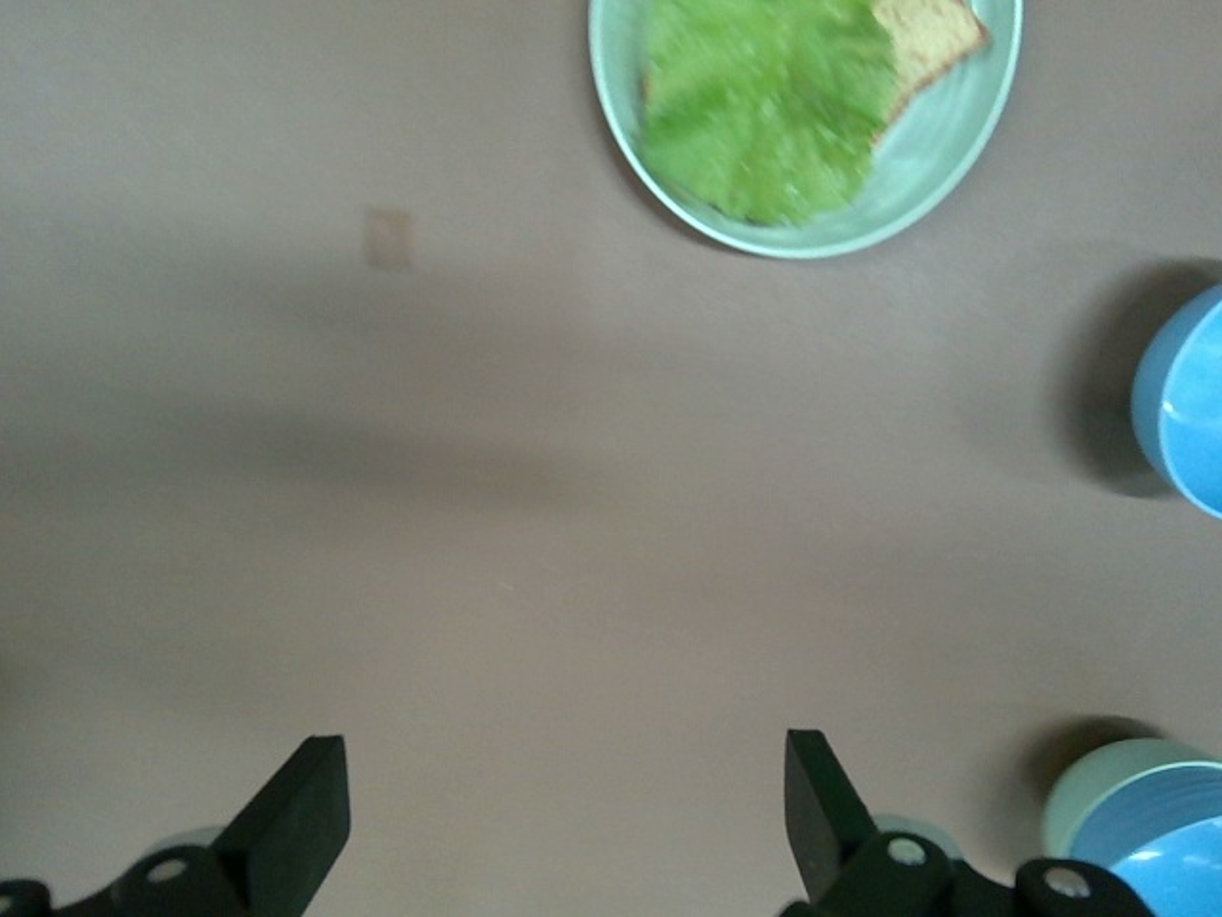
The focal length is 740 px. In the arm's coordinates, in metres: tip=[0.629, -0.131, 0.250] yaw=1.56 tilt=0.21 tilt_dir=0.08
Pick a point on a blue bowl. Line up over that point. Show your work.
Blue bowl: pixel (1177, 386)
Where the gripper would land: (588, 442)
Error right in the picture: about 0.316 m
Error up in the picture: about 0.027 m
Picture right, in the arm's axes = (cos(yaw), sin(yaw)) = (cos(1.56), sin(1.56)) = (0.011, 1.000)
Picture up, in the arm's axes = (-sin(yaw), cos(yaw)) = (-1.000, 0.011)
Move = error right * picture right + error up * picture up = 0.316 * (0.011, 1.000) + 0.027 * (-1.000, 0.011) = (-0.024, 0.316) m
Goal = tip + move = (0.629, -0.131) + (-0.024, 0.316) = (0.605, 0.185) m
Length of the move = sqrt((-0.024)^2 + 0.316^2) = 0.317 m
Lined up already (within 0.02 m)? 0.317 >= 0.02, so no
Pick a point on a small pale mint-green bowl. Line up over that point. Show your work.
Small pale mint-green bowl: pixel (927, 153)
Where the gripper would land: (588, 442)
Error right in the picture: about 0.172 m
Error up in the picture: about 0.146 m
Picture right, in the arm's axes = (cos(yaw), sin(yaw)) = (cos(1.56), sin(1.56)) = (0.011, 1.000)
Picture up, in the arm's axes = (-sin(yaw), cos(yaw)) = (-1.000, 0.011)
Move = error right * picture right + error up * picture up = 0.172 * (0.011, 1.000) + 0.146 * (-1.000, 0.011) = (-0.144, 0.174) m
Goal = tip + move = (0.629, -0.131) + (-0.144, 0.174) = (0.485, 0.043) m
Length of the move = sqrt((-0.144)^2 + 0.174^2) = 0.226 m
Lined up already (within 0.02 m)? 0.226 >= 0.02, so no
